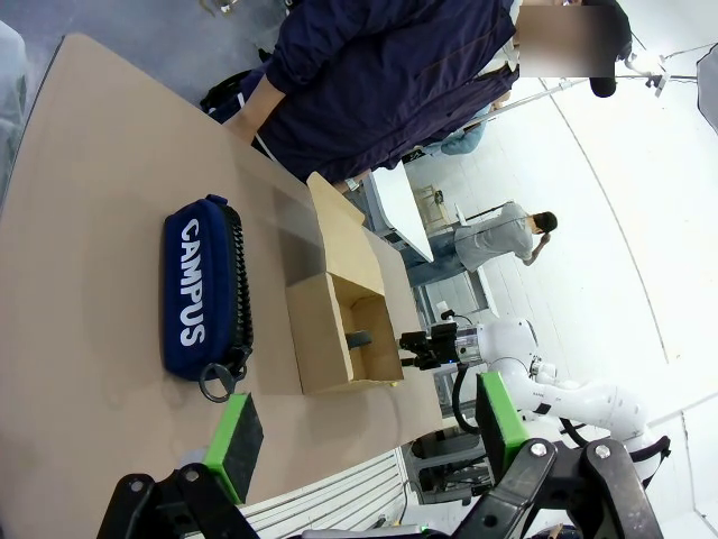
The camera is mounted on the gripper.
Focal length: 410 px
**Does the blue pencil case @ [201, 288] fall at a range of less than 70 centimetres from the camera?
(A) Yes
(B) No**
A

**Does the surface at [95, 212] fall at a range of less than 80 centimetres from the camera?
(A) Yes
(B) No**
A

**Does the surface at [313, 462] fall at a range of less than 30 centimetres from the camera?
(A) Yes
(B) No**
B

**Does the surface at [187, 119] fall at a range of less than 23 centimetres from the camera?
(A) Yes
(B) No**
B

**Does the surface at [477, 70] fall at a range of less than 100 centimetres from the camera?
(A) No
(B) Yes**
B

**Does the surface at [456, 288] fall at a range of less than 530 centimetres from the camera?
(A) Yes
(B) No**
A

